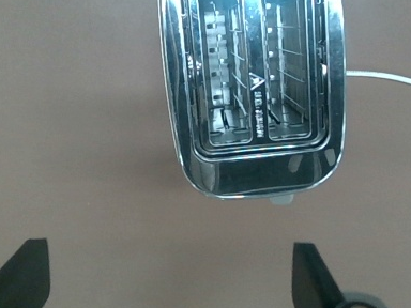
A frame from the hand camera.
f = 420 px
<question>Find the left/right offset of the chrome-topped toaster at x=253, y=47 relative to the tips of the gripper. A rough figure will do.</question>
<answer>Right: 6 centimeters.</answer>
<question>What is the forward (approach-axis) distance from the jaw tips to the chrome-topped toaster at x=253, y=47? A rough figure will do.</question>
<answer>About 19 centimeters.</answer>
